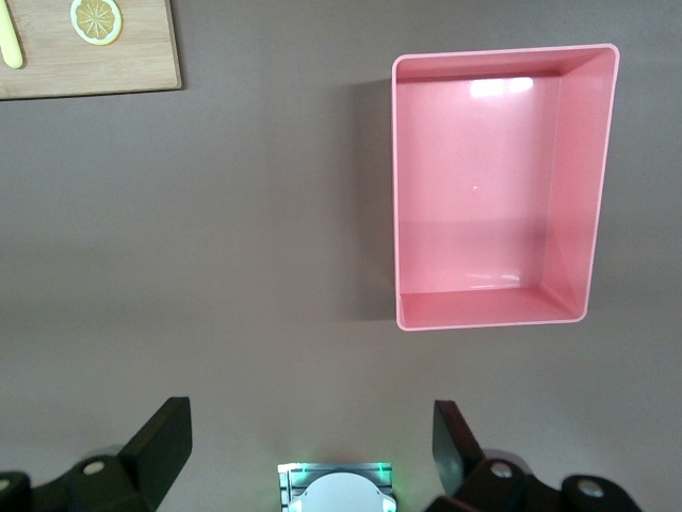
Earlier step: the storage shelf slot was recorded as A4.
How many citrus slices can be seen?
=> There is one citrus slice.
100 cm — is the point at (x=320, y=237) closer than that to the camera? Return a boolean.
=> True
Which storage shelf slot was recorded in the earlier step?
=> A4
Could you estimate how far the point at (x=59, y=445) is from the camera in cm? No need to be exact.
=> 69
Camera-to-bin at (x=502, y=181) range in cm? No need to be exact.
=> 56
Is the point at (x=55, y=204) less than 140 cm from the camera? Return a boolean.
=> True
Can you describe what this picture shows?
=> A top-down view of a grey surface with an empty pink rectangular container, the corner of a wooden board with a citrus slice on it, and two dark gripper fingers at the bottom edge.
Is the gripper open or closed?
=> Open
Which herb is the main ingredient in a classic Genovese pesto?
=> Basil
